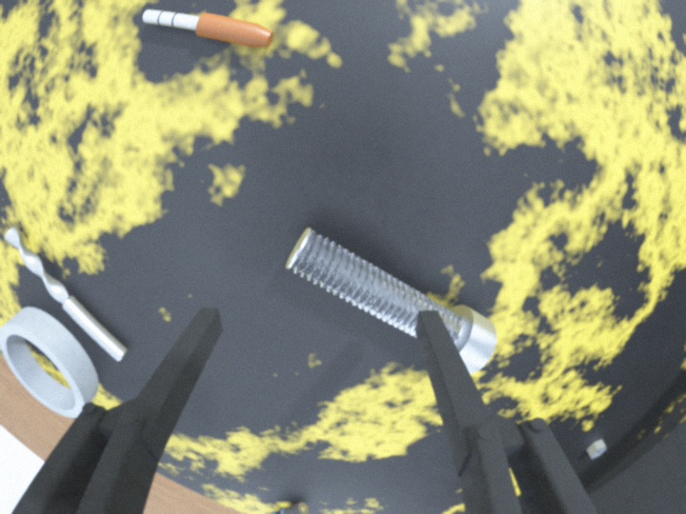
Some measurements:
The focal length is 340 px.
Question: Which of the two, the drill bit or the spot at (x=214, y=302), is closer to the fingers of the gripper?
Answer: the spot at (x=214, y=302)

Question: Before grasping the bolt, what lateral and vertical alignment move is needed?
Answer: 2.9 cm right and 0.5 cm up

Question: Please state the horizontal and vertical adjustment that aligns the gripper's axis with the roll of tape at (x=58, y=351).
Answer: 18.3 cm left and 4.9 cm down

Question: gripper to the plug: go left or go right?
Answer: left

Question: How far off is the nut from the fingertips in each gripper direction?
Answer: 27.0 cm right, 19.9 cm down and 3.5 cm forward

